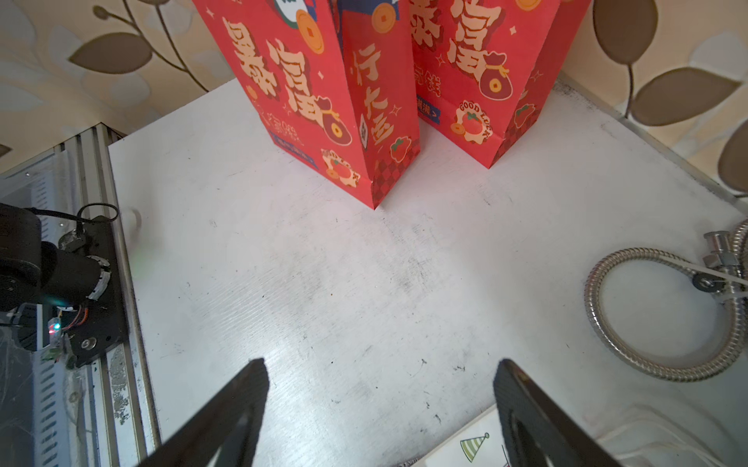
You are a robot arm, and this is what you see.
Question: Tell me the sideways distance I'd have to cover to line up with the coiled metal hose at (667, 315). Report lengths in inches. Use signs: + is left.
Answer: -11.7

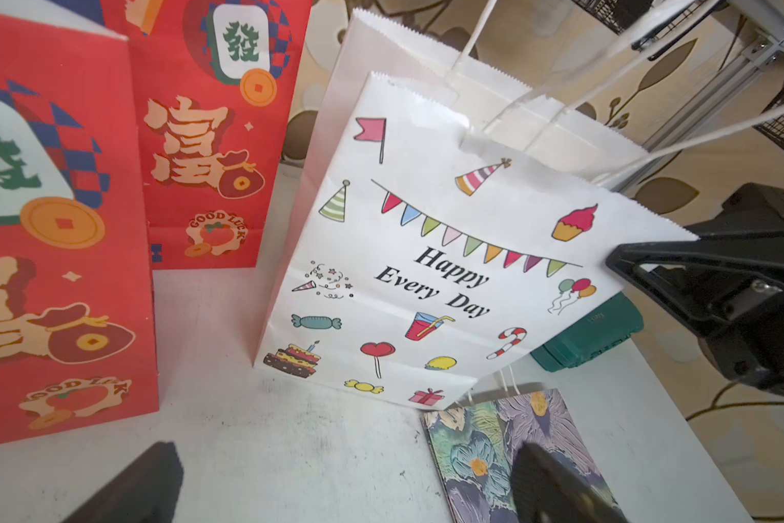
Question: Tell me the sideways distance I'd have to cover to line up with the white paper bag at (414, 280). Report lengths in inches. Use signs: + is left.
Answer: -1.9

